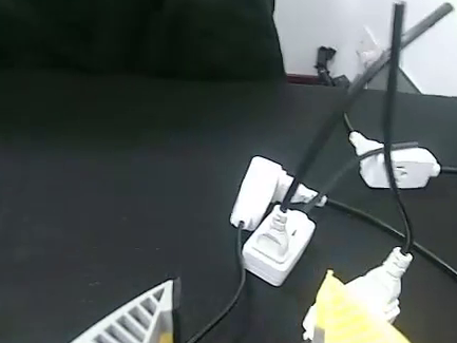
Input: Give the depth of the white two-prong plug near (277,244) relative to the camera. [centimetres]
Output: 28.0
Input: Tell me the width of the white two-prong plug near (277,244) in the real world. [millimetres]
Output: 33
